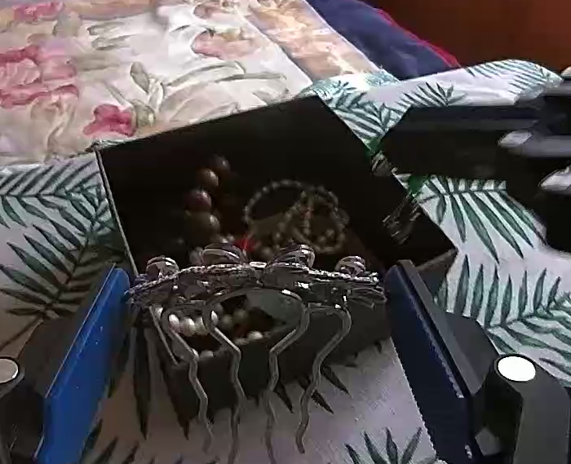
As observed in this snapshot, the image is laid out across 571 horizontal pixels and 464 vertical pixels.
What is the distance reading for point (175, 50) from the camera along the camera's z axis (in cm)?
99.2

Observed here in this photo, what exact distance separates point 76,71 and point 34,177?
0.726 metres

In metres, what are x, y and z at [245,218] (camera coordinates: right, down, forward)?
(-0.022, -0.007, 0.280)

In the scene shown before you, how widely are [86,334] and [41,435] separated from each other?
26 mm

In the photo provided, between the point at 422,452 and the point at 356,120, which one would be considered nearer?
the point at 422,452

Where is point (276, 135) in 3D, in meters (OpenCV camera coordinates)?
(-0.005, -0.054, 0.277)

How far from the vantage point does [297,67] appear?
95.0 centimetres

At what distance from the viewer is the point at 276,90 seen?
0.889 meters

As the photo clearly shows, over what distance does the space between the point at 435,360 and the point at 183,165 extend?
196mm

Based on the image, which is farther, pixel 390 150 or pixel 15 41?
pixel 15 41

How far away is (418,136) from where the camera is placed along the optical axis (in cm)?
15.7

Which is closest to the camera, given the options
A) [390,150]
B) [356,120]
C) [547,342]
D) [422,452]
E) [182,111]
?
[390,150]

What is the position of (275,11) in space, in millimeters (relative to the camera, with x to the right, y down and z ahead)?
(-22, -538, 1149)

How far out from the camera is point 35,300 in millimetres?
238

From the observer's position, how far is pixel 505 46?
137.4 centimetres

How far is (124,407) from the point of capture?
208 mm

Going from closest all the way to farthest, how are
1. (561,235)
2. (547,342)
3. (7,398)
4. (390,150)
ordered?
(7,398) → (561,235) → (390,150) → (547,342)

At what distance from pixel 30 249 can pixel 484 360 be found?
25.1 centimetres

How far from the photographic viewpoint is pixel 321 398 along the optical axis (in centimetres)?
22.0

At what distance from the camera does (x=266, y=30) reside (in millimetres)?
1073

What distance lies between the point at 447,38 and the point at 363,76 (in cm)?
82.9

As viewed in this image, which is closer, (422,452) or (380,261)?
(422,452)

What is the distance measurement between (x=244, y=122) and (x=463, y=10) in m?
1.494
